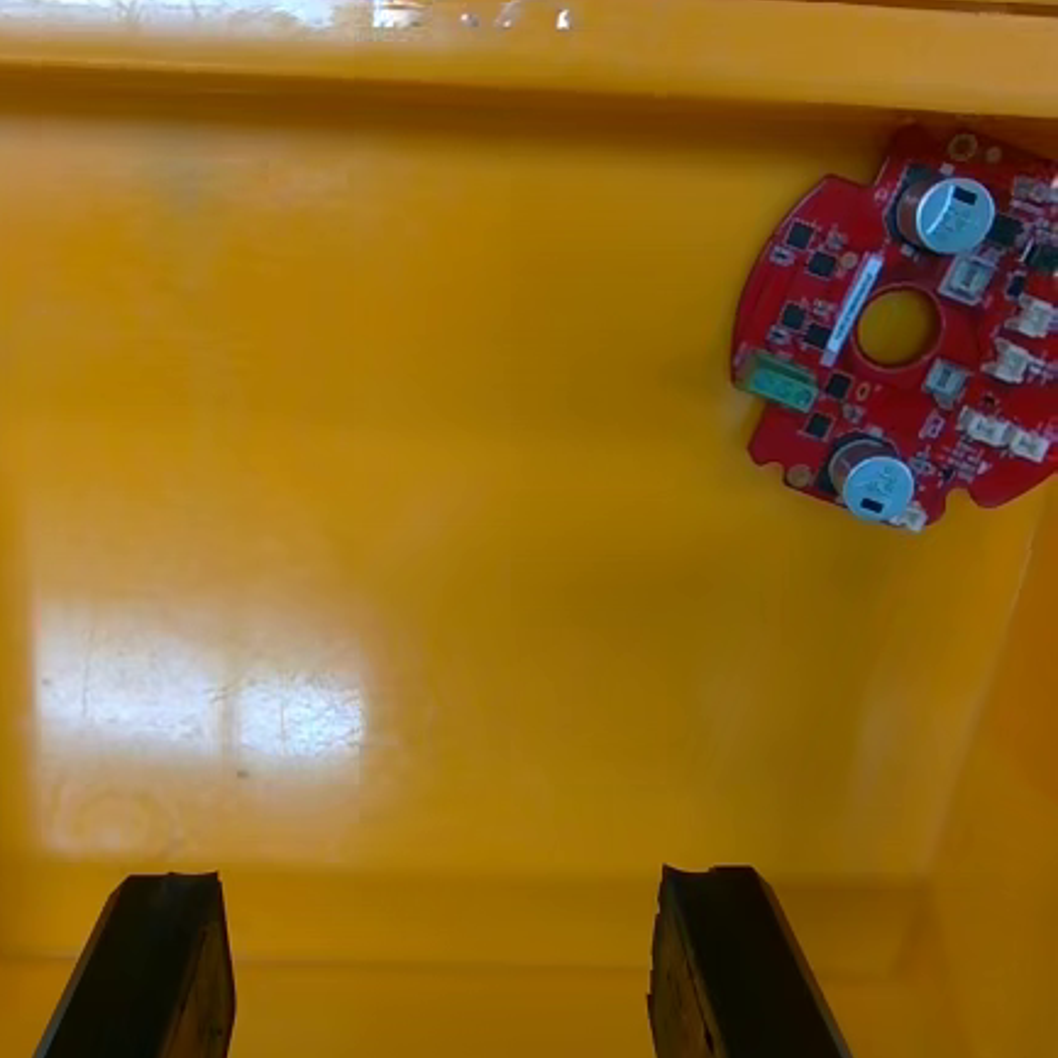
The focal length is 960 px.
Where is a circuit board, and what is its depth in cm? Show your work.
Position in the image: (902, 328)
Endpoints: (895, 138), (895, 524)
Apparent size = 524 − 138 = 386 px
True size ≈ 8.9 cm
Distance = focal length × true size ÷ apparent size = 960 × 8.9 ÷ 386 = 22.1 cm
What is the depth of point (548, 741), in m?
0.279
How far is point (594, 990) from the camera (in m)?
0.308
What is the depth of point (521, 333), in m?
0.234
